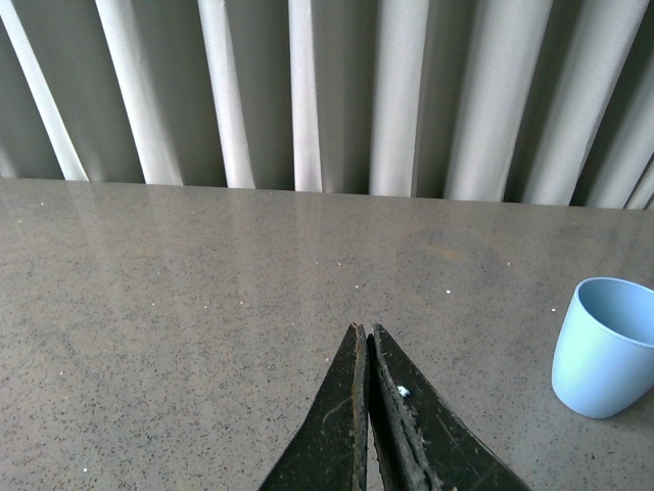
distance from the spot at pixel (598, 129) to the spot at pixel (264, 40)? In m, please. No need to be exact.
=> 0.50 meters.
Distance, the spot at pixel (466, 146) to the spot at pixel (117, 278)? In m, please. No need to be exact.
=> 0.54 meters.
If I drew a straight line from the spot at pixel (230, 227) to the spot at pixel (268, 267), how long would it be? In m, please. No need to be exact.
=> 0.13 meters.
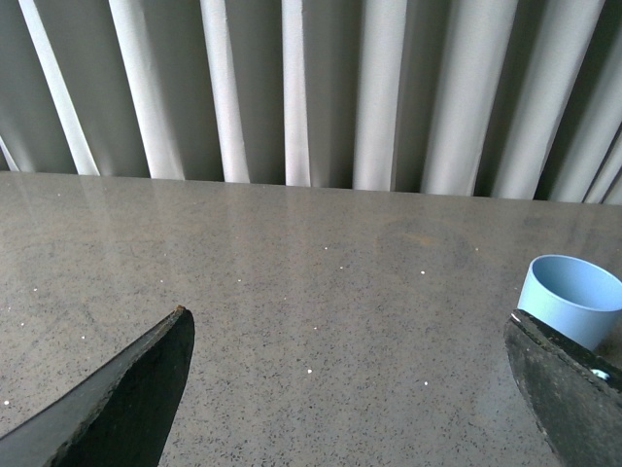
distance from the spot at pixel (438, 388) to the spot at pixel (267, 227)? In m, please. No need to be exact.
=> 0.36 meters.
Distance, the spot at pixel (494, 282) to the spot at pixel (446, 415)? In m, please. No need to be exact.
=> 0.23 meters.
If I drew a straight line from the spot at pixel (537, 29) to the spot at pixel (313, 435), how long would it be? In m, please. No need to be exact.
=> 0.64 meters.
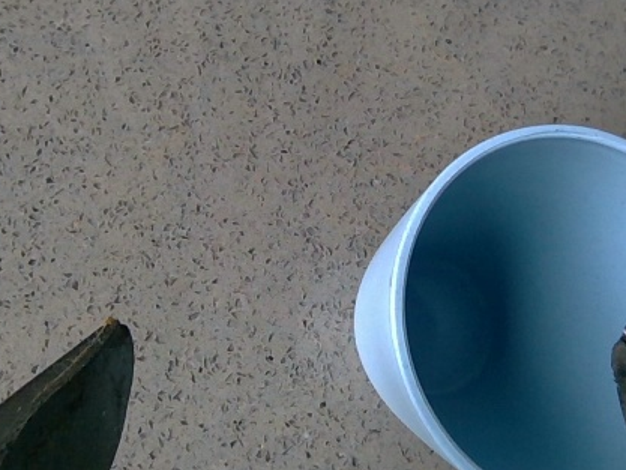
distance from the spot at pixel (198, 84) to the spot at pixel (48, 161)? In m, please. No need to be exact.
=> 0.06 meters.
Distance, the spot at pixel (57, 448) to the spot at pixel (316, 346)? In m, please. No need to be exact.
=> 0.14 meters.
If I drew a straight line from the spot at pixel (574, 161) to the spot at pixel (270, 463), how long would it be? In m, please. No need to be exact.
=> 0.14 meters.
